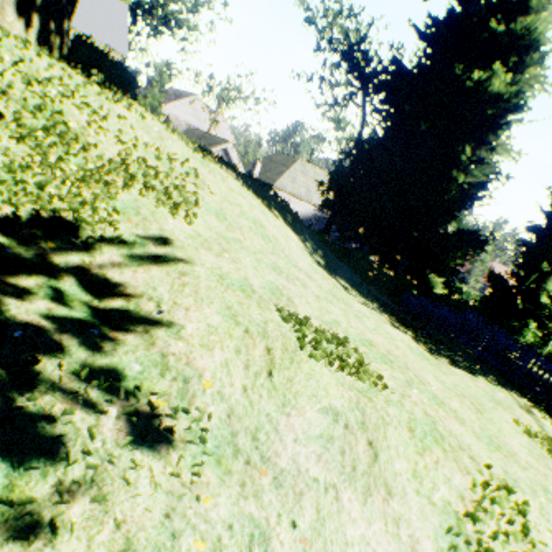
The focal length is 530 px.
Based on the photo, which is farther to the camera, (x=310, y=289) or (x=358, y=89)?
(x=358, y=89)

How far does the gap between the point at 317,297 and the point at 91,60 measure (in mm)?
12837

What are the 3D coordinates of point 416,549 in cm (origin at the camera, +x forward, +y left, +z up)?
(414, -118, -231)

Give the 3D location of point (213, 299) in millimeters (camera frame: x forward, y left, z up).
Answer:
(5793, 677, -282)

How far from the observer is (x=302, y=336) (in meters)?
5.93

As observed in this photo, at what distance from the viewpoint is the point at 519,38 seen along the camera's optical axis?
35252 mm

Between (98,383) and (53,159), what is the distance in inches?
168

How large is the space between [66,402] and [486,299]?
39225 mm

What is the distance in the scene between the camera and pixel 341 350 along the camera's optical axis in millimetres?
6464

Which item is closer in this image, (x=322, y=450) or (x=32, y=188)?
(x=322, y=450)

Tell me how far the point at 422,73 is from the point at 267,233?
32024mm

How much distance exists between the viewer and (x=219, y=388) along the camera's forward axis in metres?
4.72

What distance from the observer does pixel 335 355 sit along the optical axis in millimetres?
5890

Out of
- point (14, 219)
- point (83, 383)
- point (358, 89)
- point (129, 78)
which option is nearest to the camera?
point (83, 383)

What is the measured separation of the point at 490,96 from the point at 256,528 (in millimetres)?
36654

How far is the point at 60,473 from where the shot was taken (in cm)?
340

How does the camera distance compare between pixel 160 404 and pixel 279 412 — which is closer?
pixel 160 404

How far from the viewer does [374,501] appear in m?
4.38

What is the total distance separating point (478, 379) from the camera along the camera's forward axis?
32.4 feet

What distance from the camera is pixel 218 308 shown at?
18.3 feet

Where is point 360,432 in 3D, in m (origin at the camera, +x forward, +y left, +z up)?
(4.87, -0.81, -1.51)

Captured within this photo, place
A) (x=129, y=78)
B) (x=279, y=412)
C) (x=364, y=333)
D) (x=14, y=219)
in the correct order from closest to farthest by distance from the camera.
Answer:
(x=279, y=412) → (x=14, y=219) → (x=364, y=333) → (x=129, y=78)

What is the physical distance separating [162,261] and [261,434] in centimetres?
270
